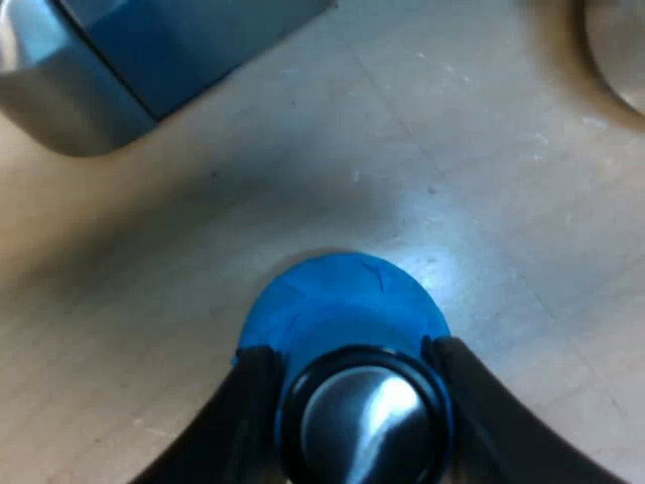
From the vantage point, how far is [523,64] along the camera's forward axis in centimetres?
15.9

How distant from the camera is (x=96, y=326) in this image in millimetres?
149

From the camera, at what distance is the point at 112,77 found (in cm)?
11.1

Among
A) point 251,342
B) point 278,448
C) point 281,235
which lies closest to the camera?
point 278,448

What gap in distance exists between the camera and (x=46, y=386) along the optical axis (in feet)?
0.49

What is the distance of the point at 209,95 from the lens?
0.497ft

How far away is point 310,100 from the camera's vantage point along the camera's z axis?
154mm

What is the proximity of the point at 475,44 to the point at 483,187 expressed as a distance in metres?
0.04

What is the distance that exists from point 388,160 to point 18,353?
0.10m

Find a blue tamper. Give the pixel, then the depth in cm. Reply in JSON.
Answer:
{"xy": [343, 301], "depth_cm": 13.1}

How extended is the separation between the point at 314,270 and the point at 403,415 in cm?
6.0

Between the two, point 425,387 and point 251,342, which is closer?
point 425,387

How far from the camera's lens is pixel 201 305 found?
152 millimetres

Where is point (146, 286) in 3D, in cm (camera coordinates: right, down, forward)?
(-4.5, 0.7, 15.0)

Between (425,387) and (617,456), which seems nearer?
(425,387)

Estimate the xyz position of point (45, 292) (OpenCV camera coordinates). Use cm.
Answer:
(-6.8, 0.8, 14.8)

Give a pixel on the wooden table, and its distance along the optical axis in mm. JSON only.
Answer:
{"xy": [485, 182], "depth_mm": 158}

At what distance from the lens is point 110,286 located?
0.15 m
